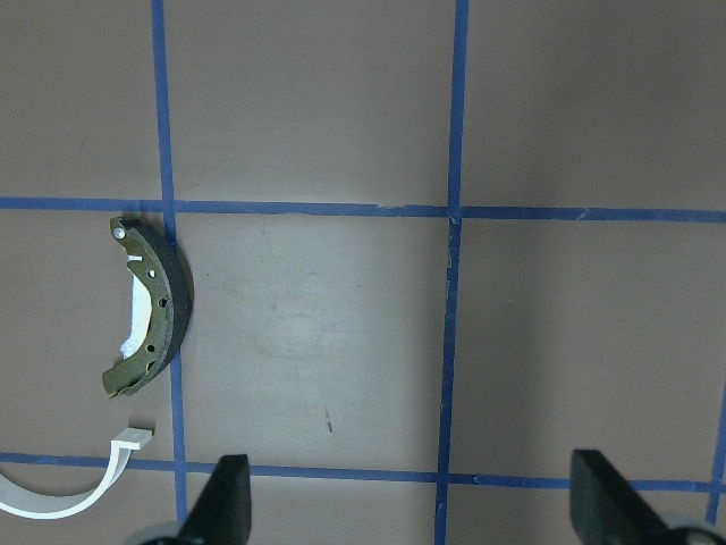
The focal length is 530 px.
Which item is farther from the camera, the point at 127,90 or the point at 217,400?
the point at 217,400

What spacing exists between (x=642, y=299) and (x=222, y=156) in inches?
14.48

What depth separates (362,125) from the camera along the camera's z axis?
1.393 ft

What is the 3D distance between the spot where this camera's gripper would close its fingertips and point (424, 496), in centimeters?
35.1

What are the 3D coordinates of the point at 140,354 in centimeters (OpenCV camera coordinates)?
(-19.2, 6.8, 44.7)

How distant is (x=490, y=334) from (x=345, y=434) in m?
0.157

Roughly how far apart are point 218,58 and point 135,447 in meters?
0.336

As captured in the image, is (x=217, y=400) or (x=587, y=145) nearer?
(x=587, y=145)

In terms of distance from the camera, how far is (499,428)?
0.463 metres

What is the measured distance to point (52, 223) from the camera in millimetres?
452

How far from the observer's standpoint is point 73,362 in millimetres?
474

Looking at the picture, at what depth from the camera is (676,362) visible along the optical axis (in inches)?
17.52

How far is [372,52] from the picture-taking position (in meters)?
0.415

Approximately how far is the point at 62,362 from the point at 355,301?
272 millimetres

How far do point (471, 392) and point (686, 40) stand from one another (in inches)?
12.85

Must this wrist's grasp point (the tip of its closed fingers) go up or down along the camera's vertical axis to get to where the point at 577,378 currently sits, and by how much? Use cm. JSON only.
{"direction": "down", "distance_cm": 3.2}

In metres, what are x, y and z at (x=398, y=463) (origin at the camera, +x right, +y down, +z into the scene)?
(0.029, 0.170, 0.474)

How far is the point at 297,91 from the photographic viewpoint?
0.423 meters

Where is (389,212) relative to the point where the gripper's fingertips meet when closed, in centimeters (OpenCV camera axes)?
(0.7, -10.9, 27.5)

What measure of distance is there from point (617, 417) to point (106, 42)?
53.0 centimetres

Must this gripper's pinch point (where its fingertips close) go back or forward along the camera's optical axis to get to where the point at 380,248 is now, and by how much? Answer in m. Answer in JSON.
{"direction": "forward", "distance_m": 0.281}

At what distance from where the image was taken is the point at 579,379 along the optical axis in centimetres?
45.2

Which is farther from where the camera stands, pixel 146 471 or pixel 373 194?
pixel 146 471

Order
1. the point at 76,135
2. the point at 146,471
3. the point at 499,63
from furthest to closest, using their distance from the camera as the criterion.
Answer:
1. the point at 146,471
2. the point at 76,135
3. the point at 499,63

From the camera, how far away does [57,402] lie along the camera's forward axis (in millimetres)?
481

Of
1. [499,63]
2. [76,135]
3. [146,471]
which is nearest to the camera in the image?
[499,63]

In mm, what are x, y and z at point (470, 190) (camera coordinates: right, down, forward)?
(85, -69, 429)
